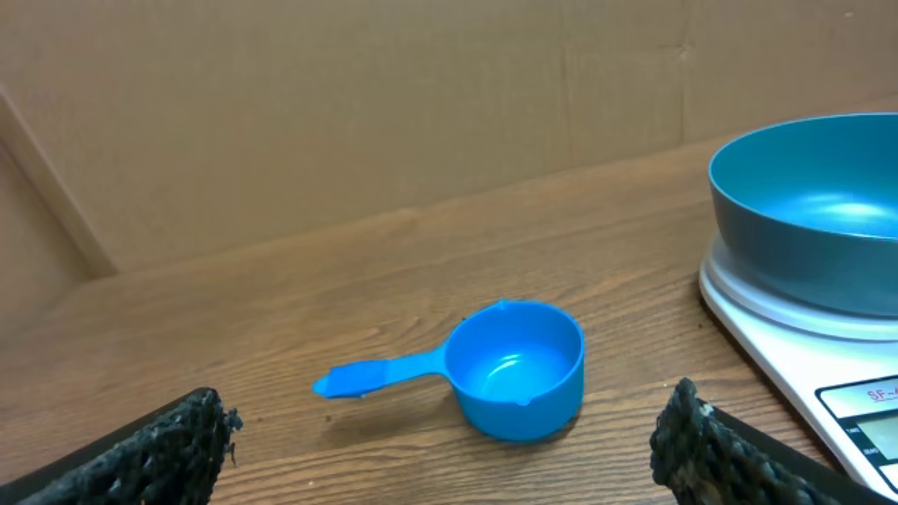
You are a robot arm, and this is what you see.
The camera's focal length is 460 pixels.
[request] teleop check: sideways distance from claw to the bright blue bowl @ (821,198)?
[reply] 27.3cm right
[request] Camera-to-white scale @ (828,366) range?
[reply] 24.6cm
[request] The small blue scoop @ (498,371) right of the gripper? (yes/no)
[reply] yes
[request] In which direction and by how much should the end effector translate sideways to align with the white scale @ (828,366)?
[reply] 20.7cm right
[request] If the gripper moves 30cm in the direction it points, is it still short of the small blue scoop @ (498,371), or not? (yes/no)
[reply] no
